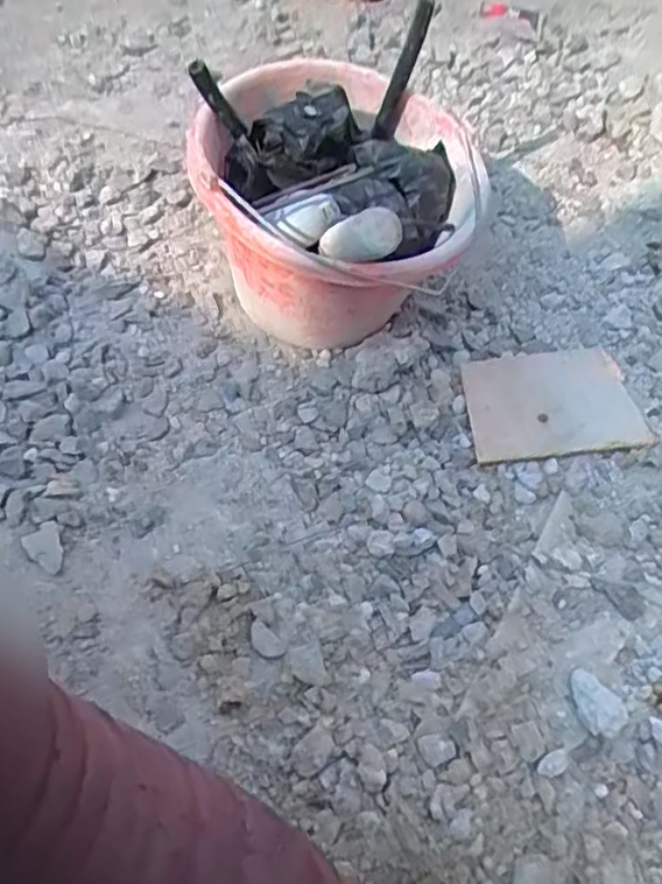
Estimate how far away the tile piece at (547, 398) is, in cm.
64.3
